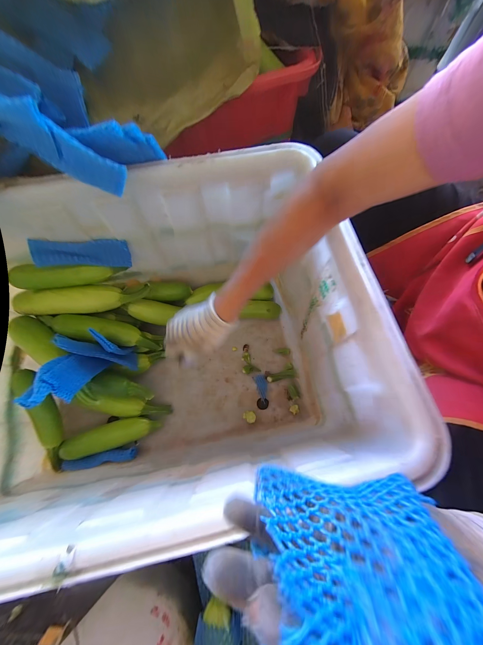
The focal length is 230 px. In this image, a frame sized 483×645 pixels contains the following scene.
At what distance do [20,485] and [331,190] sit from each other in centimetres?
73.2

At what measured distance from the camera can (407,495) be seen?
15.0 cm

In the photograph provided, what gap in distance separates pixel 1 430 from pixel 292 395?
0.604 metres

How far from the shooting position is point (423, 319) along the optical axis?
1.212 ft

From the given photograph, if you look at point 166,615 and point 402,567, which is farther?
point 166,615

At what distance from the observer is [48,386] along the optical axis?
365mm

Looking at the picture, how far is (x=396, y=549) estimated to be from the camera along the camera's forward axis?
4.53 inches

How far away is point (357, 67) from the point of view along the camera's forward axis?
50.6cm

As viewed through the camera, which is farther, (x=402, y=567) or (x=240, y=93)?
(x=240, y=93)

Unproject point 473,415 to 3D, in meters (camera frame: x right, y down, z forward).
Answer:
(0.273, 0.109, 0.273)

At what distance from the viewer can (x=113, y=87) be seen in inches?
16.12

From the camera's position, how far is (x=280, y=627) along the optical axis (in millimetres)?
91

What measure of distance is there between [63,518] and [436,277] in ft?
1.960

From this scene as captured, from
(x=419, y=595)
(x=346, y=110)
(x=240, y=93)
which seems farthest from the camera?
(x=346, y=110)

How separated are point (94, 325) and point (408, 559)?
0.567 meters

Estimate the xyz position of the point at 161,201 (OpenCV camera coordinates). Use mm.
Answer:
(-142, -214, 410)

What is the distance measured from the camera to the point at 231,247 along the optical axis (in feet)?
1.800

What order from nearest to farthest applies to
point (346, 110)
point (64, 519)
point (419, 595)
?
point (419, 595) < point (64, 519) < point (346, 110)

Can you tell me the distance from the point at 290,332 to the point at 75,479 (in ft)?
1.848

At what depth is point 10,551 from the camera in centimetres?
21.9

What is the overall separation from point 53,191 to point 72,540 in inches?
18.07

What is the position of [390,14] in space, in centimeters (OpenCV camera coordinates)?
(27.5, -56.8, 42.9)

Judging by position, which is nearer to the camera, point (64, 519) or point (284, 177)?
point (64, 519)
